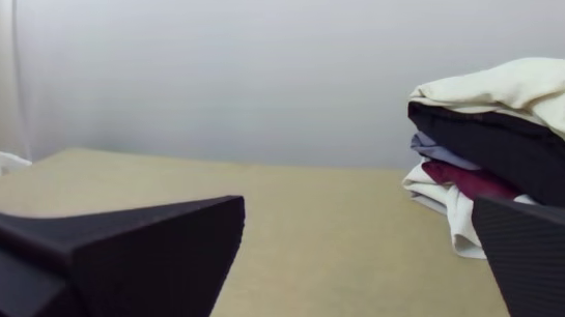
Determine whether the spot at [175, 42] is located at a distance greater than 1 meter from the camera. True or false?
False
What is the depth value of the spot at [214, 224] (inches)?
3.5 inches
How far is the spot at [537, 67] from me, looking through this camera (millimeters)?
263 millimeters
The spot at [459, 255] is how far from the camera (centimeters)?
31.1 centimeters
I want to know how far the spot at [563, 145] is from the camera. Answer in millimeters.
220 millimeters
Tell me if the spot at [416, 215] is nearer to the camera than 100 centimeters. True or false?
True
